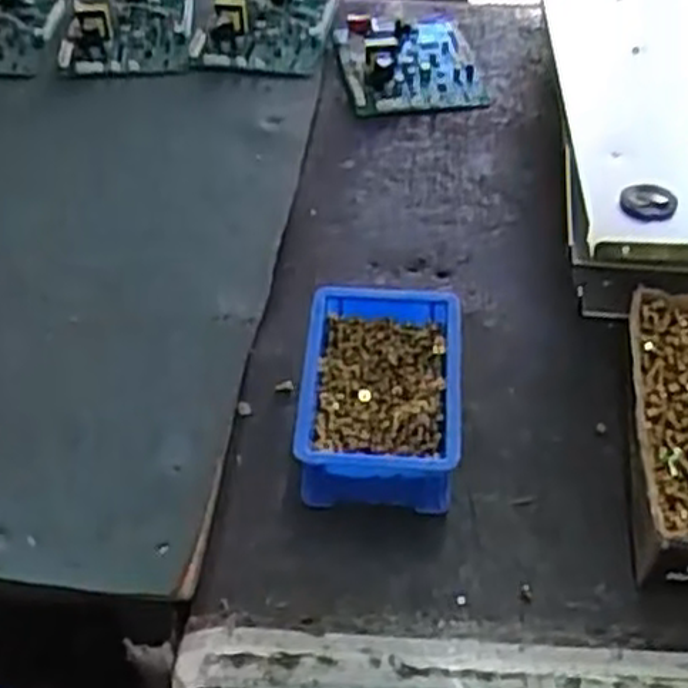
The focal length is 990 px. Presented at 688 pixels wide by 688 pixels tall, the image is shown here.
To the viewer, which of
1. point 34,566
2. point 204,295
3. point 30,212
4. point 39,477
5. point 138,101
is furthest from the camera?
point 138,101

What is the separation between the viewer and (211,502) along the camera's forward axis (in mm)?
633

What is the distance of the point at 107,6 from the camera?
3.435 ft

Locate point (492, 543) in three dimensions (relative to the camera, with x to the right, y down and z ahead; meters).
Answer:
(0.091, 0.122, 0.600)

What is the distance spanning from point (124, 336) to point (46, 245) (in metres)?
0.138

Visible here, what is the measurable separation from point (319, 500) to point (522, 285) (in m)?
0.258

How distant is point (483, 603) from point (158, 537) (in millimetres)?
203

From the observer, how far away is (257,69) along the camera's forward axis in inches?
38.76

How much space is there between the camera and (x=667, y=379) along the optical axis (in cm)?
63.5

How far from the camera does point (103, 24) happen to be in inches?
40.64

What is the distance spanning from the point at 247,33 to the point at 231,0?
0.120 ft

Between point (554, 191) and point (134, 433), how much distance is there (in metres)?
0.409

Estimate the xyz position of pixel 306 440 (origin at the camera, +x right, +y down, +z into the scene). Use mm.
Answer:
(-22, 58, 593)

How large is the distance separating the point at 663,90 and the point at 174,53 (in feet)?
1.568

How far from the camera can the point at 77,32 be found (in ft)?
3.376

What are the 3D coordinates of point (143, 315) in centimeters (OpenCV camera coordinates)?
(-15.1, -2.1, 74.7)

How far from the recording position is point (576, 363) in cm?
69.7

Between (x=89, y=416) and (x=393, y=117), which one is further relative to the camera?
(x=393, y=117)

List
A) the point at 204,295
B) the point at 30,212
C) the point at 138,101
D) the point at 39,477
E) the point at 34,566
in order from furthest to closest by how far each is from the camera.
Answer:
the point at 138,101
the point at 30,212
the point at 204,295
the point at 39,477
the point at 34,566

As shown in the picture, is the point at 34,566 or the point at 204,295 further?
the point at 204,295

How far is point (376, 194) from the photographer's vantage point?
0.850m

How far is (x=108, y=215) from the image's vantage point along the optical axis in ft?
2.765

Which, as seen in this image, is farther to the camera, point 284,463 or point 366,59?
point 366,59
